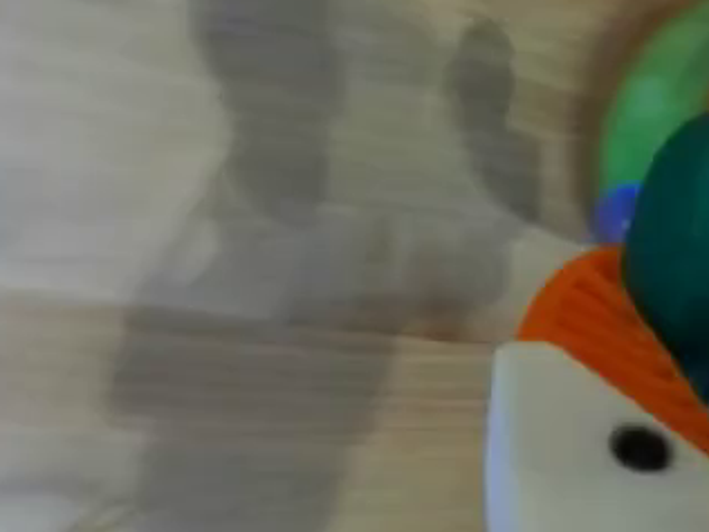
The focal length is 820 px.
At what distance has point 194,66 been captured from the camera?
26.6cm

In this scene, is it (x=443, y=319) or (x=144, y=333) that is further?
(x=443, y=319)

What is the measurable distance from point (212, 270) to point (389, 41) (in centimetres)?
9.9

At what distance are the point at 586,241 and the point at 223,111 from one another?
0.508 ft

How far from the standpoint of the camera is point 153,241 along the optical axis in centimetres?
28.0

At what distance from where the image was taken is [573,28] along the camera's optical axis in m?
0.298

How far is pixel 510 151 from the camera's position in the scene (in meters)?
0.306

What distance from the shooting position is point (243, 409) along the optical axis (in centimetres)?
30.8

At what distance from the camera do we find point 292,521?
1.078ft

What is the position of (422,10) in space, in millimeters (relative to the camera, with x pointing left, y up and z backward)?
(-24, 88, -280)

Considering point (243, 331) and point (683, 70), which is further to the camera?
point (243, 331)

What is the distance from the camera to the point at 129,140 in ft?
0.878

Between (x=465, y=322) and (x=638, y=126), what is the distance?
10.4cm

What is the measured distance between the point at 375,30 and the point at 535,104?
2.71 inches

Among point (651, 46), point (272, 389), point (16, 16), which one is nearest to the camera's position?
point (16, 16)

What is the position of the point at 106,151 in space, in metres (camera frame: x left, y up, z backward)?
(0.076, 0.036, -0.267)

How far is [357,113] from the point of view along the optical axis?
28.5cm

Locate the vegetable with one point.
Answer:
(703, 243)
